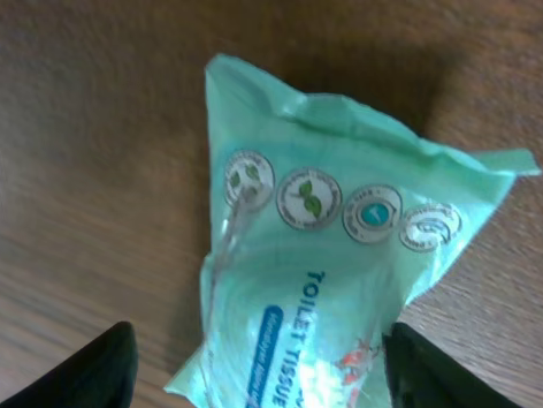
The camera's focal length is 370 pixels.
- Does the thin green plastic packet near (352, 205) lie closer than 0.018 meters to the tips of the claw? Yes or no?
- no
